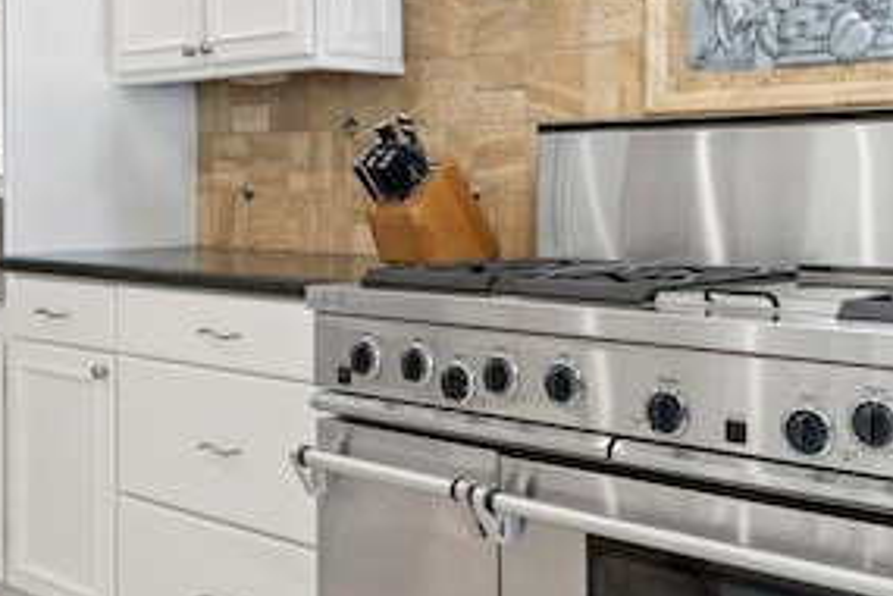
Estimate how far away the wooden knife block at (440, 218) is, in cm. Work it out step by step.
Edges: (369, 228), (493, 229)
Real size ≈ 25.3 cm
Size in the image = √((493 - 369)² + (229 - 228)²) = 124 px
Focal length ≈ 1280 px
Distance = focal length · real size / size in the image = 1280 · 25.3 / 124 = 261.2 cm
